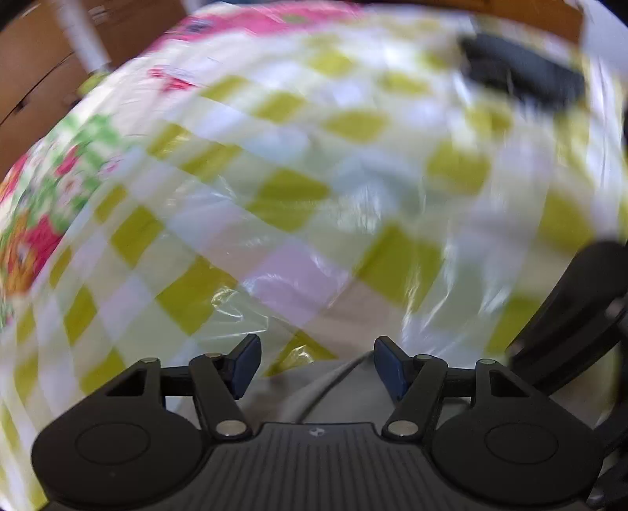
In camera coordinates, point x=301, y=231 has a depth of 9.1 inches.
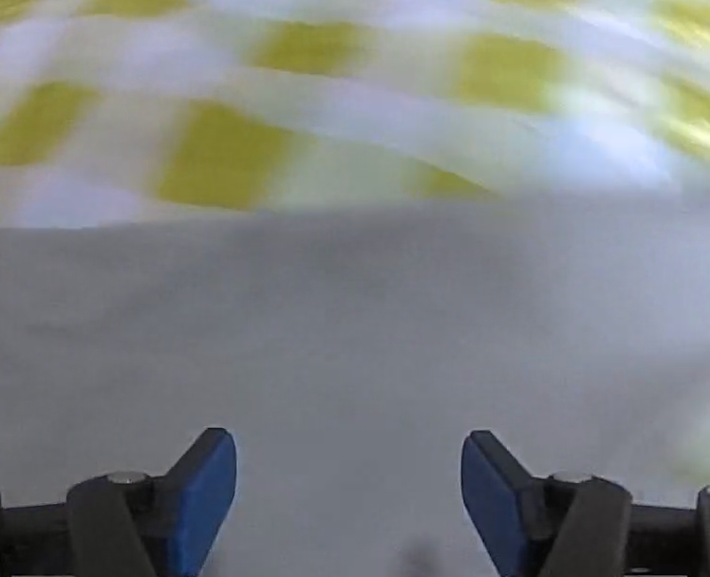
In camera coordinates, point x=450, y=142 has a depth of 12.1 inches.
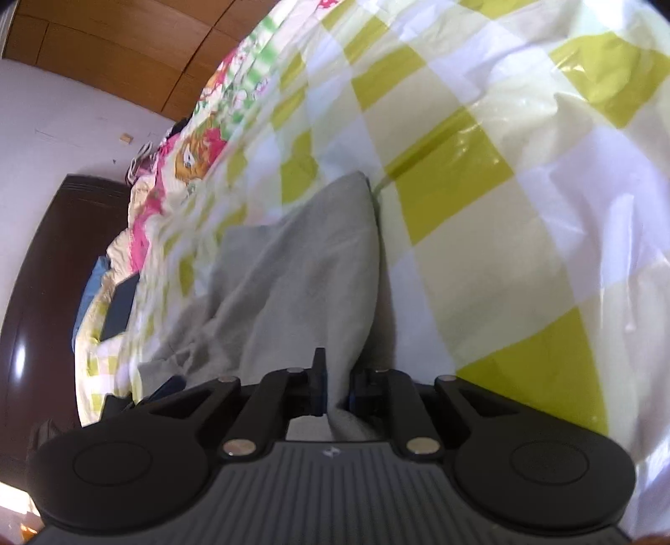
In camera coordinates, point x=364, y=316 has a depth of 4.8 inches.
